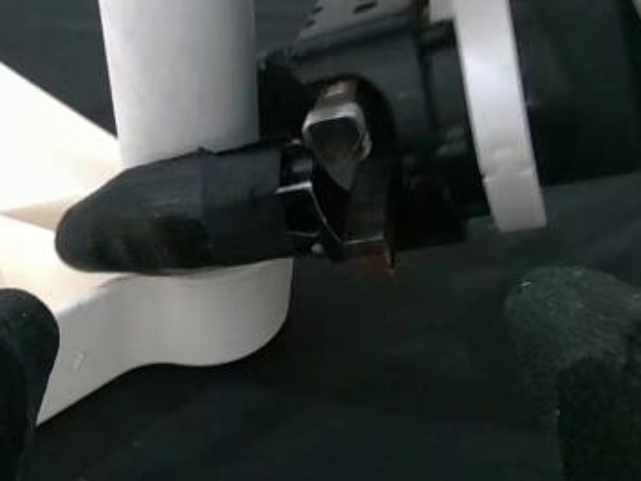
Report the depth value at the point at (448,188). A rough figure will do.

About 0.17 meters from the camera.

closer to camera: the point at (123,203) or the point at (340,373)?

The point at (123,203) is the nearer one.

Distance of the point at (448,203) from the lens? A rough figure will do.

Roughly 0.17 meters from the viewpoint.

